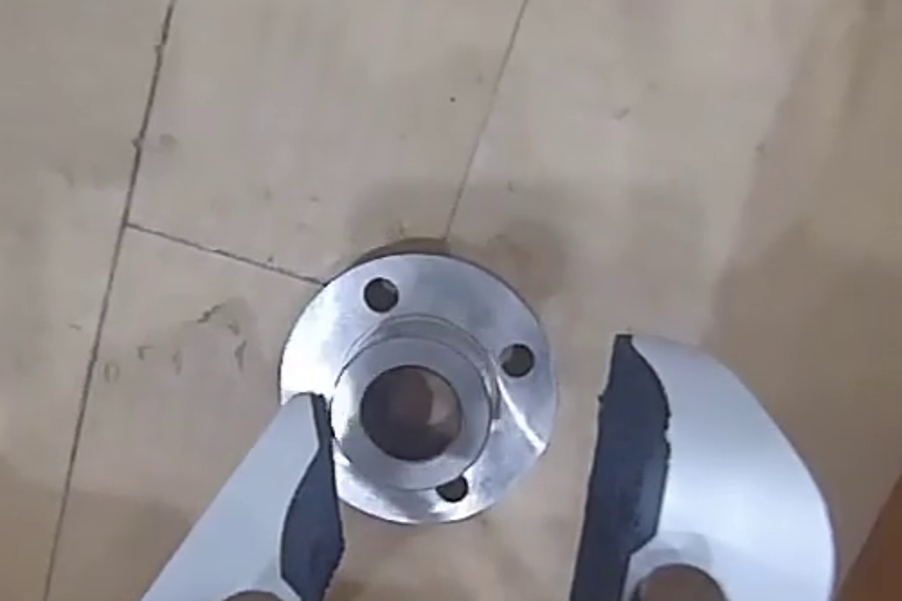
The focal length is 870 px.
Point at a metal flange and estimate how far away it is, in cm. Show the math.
Pixel: (418, 412)
Edges: (357, 264), (494, 502)
Size in pixels = √((494 - 357)² + (502 - 264)²) = 275 px
Real size ≈ 5.6 cm
Distance = focal length × real size / size in pixels = 870 × 5.6 / 275 = 17.7 cm
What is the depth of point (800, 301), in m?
0.180
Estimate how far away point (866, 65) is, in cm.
16.6
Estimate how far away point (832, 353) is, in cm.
18.4
